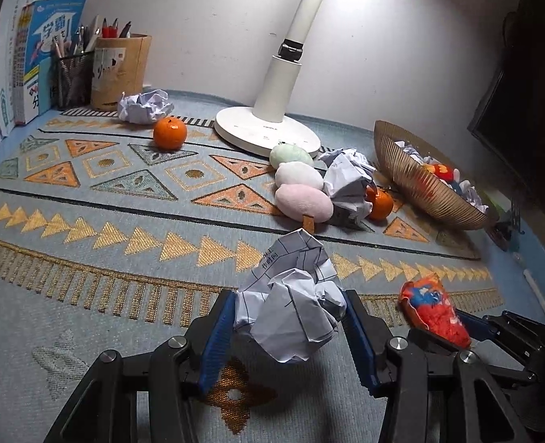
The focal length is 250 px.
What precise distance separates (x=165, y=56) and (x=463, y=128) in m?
0.655

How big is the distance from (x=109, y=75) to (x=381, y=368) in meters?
0.424

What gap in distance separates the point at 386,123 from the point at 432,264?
0.285m

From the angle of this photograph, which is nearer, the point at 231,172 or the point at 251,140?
the point at 231,172

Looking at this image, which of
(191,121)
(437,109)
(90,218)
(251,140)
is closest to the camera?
(90,218)

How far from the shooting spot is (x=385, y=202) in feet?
0.812

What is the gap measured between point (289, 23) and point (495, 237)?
61.2 cm

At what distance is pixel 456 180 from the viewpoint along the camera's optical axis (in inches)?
11.78

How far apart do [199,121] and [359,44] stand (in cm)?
30.5

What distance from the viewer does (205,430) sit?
3.30 inches

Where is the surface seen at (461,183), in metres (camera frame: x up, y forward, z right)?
(0.062, 0.293, 0.288)

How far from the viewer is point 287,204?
20.3cm

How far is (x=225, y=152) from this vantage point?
0.915 ft

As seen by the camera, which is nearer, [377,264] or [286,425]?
[286,425]

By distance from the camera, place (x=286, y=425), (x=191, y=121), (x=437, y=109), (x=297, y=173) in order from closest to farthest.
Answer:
(x=286, y=425), (x=297, y=173), (x=191, y=121), (x=437, y=109)

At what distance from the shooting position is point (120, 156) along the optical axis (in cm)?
21.9

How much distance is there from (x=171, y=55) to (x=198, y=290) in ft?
1.304

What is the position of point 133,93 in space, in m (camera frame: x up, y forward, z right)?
(0.202, 0.302, -0.220)

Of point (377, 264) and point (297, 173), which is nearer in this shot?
point (377, 264)

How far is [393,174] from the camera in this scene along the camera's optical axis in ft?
1.001

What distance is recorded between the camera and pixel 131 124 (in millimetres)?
275

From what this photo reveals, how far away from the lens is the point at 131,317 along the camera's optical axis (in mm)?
116

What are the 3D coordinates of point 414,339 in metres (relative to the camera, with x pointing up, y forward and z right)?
(-0.088, 0.146, 0.105)
